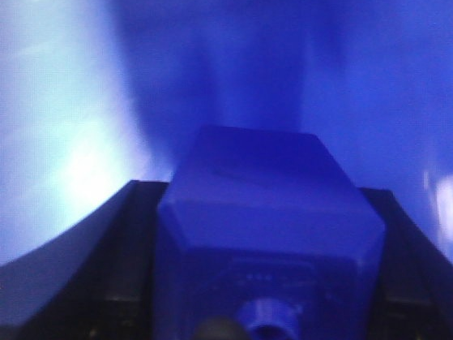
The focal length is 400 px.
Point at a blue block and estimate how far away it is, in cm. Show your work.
Position in the image: (271, 239)
Edge pixels: (157, 233), (383, 233)
Apparent size = 383 - 157 = 226 px
Physical size ≈ 4.4 cm
Depth = focal length · physical size / apparent size = 400 · 4.4 / 226 = 7.8 cm
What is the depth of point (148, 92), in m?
0.178
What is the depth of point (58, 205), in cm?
17.6
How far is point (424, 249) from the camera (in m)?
0.087
